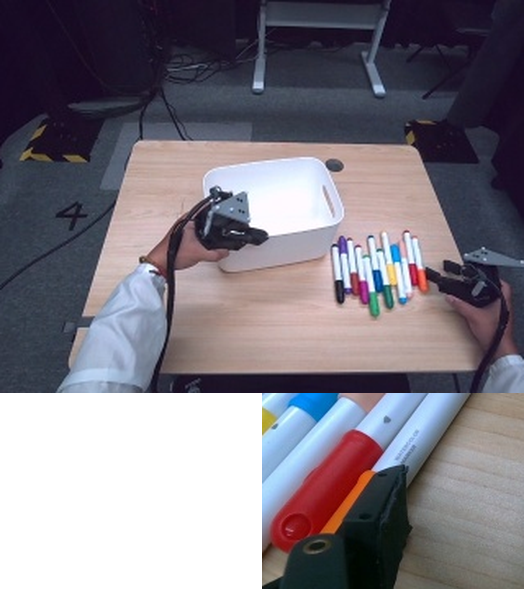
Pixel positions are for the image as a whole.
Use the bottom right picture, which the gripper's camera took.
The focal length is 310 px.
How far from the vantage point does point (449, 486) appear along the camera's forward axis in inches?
4.66

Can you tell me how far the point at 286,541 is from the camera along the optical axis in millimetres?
106

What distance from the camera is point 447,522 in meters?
0.112

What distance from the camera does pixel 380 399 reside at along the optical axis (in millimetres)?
129

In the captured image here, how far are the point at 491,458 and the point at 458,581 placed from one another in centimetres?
5.0

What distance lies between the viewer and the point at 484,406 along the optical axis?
13.3 cm

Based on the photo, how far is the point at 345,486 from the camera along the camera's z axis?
4.35 inches

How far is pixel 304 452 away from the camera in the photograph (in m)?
0.119

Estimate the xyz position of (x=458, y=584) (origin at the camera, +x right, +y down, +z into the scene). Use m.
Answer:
(0.022, 0.031, 0.101)

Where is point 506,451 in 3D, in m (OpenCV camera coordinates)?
(0.047, -0.016, 0.119)

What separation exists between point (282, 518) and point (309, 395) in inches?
2.18

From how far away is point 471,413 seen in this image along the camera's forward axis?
0.436 feet

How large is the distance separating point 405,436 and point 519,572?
63 millimetres

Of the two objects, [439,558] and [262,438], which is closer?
[439,558]

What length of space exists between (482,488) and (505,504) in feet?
0.035

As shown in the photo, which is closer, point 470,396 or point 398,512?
point 398,512

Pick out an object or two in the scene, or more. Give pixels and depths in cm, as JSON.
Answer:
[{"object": "red-capped marker", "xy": [367, 446], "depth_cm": 11.5}, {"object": "orange marker", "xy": [436, 413], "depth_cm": 11.8}]

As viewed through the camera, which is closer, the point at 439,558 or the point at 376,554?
the point at 376,554
